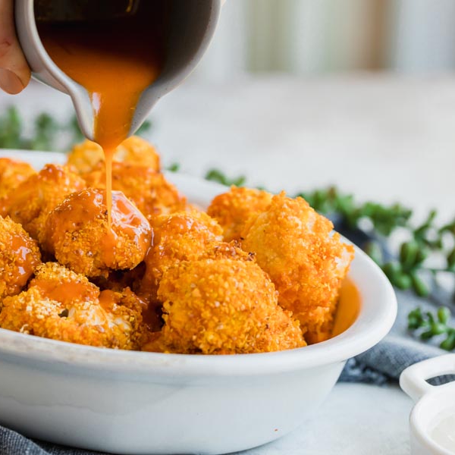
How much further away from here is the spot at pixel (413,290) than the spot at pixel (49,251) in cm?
12.0
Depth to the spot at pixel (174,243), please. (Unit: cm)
39.5
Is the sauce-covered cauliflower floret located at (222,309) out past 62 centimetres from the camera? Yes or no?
no
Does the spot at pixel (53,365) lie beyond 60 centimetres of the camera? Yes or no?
no
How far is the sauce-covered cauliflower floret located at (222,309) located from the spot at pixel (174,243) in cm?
4.1
